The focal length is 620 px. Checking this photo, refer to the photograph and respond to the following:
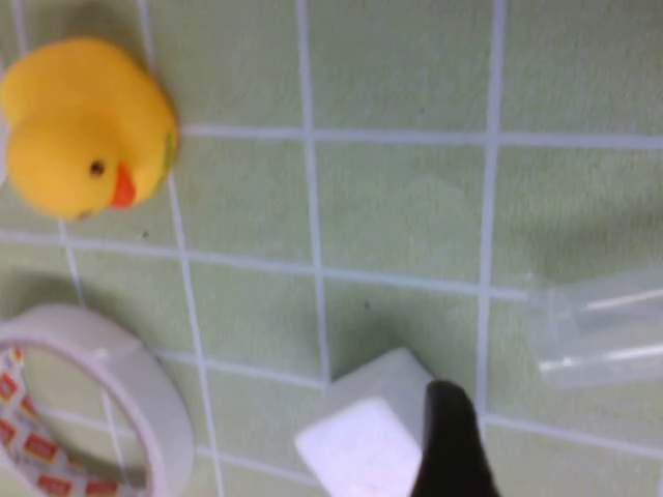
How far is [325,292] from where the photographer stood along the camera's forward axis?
0.180 metres

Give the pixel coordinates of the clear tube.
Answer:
[601,326]

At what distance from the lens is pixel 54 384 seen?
0.243 meters

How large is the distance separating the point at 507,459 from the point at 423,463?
0.106 m

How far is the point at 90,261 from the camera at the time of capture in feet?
0.688

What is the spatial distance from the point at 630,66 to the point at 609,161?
0.020 meters

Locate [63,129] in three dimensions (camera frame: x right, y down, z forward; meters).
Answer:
(-0.064, -0.031, 0.155)

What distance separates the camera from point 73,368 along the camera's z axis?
9.28 inches

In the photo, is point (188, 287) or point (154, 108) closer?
point (154, 108)

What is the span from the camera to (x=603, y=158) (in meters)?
0.139

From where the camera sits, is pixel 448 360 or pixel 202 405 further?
pixel 202 405

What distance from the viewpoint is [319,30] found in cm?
15.3

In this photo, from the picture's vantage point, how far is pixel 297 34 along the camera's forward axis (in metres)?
0.155

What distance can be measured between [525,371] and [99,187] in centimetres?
12.0

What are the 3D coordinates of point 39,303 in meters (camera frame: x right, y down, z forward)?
(-0.103, 0.017, 0.229)

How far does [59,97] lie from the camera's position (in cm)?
16.0

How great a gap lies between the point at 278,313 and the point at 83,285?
0.073m

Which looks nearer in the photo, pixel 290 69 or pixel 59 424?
pixel 290 69
